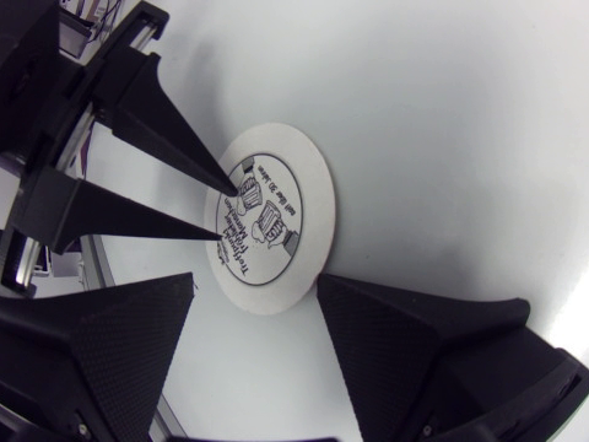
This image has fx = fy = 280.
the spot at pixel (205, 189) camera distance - 18.3 cm
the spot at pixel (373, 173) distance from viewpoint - 10.9 cm
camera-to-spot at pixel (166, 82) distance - 23.0 cm
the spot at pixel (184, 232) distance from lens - 12.6 cm
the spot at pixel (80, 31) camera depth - 46.6 cm
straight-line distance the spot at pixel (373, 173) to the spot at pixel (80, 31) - 87.3 cm
